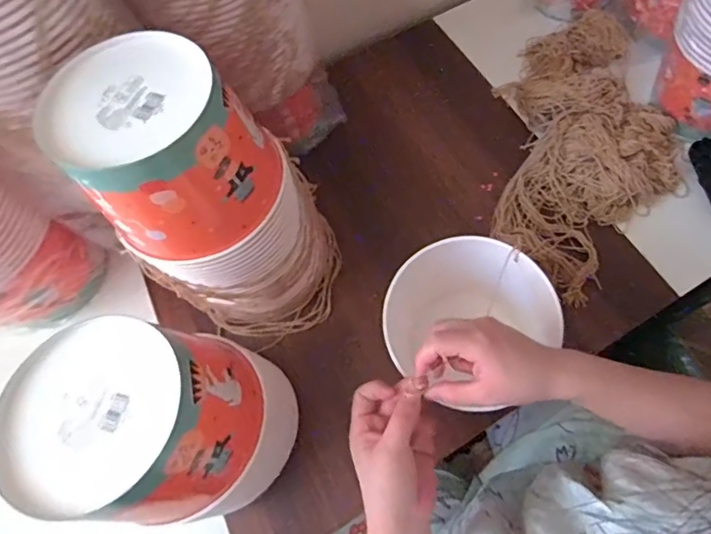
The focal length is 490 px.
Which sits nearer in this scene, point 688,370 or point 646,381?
point 646,381

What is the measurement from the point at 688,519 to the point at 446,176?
49.6cm

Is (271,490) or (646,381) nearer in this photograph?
(646,381)

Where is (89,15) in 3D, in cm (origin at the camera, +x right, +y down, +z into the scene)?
(-21.0, -20.5, 40.4)

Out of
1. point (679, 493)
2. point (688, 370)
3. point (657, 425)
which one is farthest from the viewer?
point (688, 370)

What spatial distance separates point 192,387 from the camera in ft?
1.287

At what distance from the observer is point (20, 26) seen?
371 mm

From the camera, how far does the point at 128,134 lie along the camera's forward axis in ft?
1.230

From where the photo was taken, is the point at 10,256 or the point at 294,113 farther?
the point at 294,113

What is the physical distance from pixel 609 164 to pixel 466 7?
0.751 metres

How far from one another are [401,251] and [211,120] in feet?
1.111

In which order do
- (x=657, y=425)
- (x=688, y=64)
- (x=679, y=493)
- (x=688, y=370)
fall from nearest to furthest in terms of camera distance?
(x=679, y=493) → (x=657, y=425) → (x=688, y=64) → (x=688, y=370)

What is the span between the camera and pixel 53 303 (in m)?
0.642

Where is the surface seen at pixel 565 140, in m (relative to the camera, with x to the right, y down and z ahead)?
(0.275, -0.165, 0.596)

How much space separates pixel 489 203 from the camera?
63.5 centimetres

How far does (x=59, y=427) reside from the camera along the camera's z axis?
0.396 meters

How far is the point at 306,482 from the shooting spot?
0.577 m

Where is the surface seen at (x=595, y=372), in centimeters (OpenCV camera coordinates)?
(19.9, 8.6, 39.8)

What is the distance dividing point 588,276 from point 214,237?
0.425 meters

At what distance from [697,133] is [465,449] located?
556mm

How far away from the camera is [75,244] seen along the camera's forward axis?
61.9 cm

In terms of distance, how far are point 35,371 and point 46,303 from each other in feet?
0.850

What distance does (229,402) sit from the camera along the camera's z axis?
43.9cm
